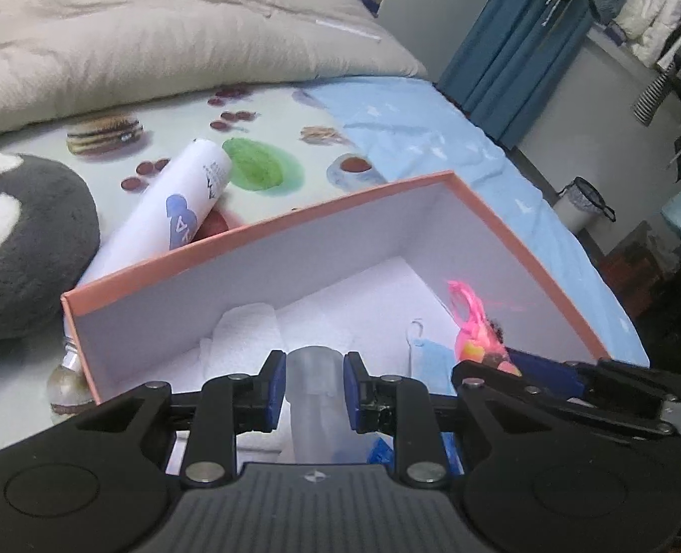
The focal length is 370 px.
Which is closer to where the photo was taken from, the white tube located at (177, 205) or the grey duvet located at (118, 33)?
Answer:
the white tube
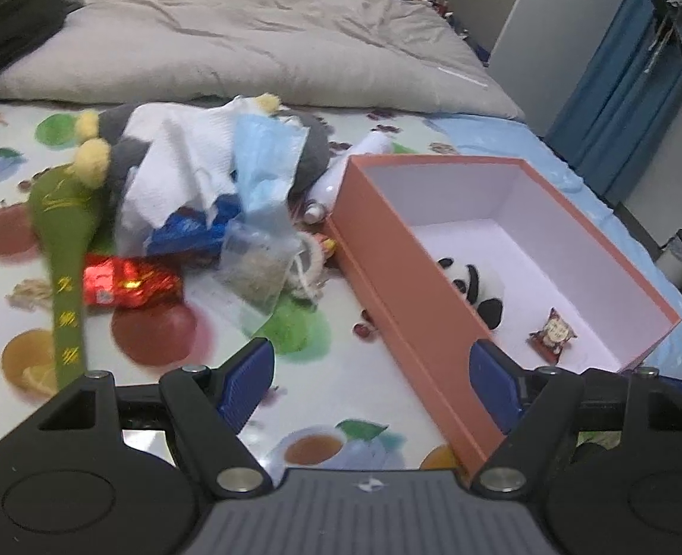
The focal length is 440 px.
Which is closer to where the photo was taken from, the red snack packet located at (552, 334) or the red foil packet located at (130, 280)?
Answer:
the red foil packet
